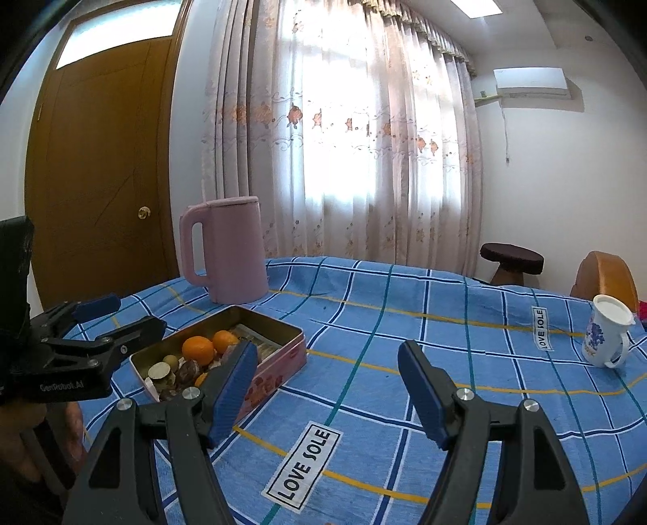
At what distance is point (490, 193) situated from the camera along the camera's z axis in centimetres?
202.0

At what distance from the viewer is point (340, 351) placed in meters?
0.342

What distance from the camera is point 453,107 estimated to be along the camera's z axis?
1603mm

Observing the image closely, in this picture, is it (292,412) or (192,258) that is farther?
(192,258)

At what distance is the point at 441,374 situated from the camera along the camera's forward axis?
86mm

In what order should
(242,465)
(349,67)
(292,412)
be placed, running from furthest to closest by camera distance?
(349,67), (292,412), (242,465)

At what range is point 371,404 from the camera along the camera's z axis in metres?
0.246

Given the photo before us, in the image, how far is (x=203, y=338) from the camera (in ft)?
1.007

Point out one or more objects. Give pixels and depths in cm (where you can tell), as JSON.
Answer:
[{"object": "dark stool", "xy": [511, 258], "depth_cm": 155.4}, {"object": "tin", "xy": [279, 363], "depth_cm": 27.2}, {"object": "white flowered mug", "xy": [609, 337]}]

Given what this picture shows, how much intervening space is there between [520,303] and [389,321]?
25.5 centimetres

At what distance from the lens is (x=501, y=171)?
6.108 feet

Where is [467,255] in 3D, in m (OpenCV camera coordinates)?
(1.396, -0.227, 2.160)

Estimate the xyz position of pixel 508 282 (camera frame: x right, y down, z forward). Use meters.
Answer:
(1.517, 0.034, 1.659)

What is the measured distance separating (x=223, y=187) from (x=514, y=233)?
2.495 m

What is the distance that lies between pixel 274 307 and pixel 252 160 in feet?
2.728

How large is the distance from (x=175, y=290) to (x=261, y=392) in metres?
0.379

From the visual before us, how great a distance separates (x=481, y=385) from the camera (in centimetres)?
24.7

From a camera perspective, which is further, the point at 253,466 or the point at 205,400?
the point at 253,466
